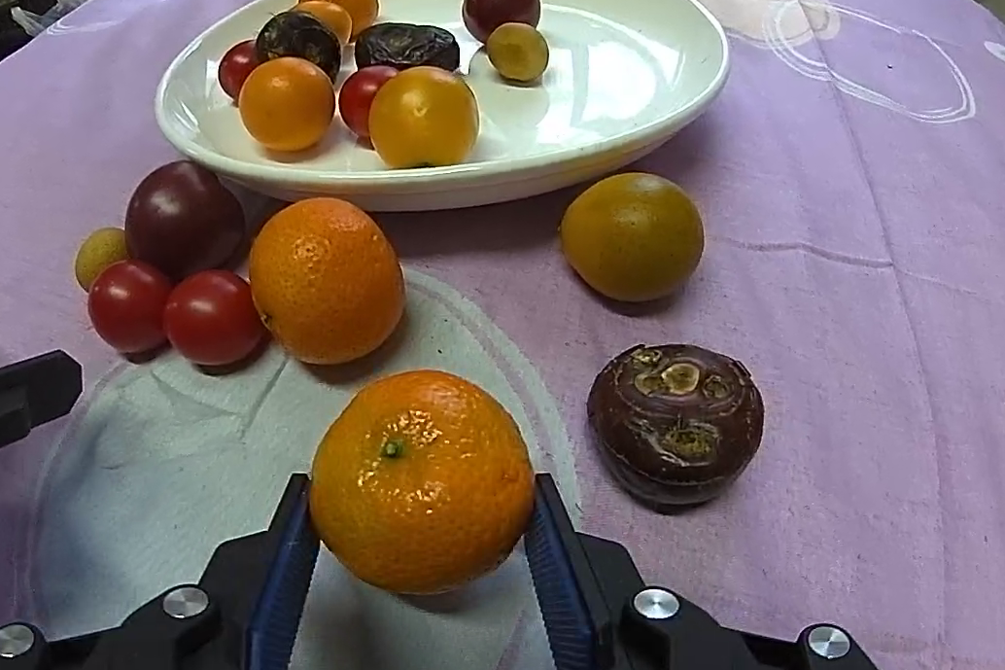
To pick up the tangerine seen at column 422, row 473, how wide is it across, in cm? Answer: 4.0 centimeters
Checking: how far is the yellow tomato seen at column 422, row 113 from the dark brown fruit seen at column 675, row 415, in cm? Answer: 11.8 centimeters
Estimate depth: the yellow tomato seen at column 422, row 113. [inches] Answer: 7.0 inches
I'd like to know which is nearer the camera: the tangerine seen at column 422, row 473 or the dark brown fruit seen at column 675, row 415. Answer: the tangerine
